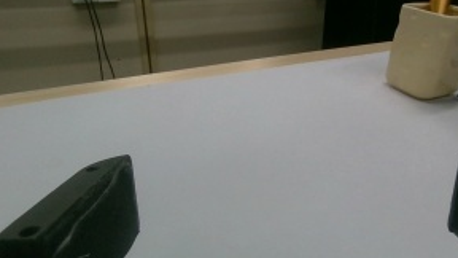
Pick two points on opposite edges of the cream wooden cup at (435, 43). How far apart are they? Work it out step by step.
Actual size: about 10.3 cm
Edges: (421, 97), (443, 14)
Size in pixels = sqrt((443 - 421)^2 + (97 - 14)^2) = 86 px
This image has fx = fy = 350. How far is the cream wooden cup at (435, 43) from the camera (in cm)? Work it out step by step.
Depth = focal length * actual size / size in pixels = 350 * 10.3 / 86 = 41.9 cm
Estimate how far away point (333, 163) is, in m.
0.326
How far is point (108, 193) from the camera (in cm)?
8.0
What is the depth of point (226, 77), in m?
0.496
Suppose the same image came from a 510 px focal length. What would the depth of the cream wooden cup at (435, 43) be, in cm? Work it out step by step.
Depth = focal length * actual size / size in pixels = 510 * 10.3 / 86 = 61.1 cm
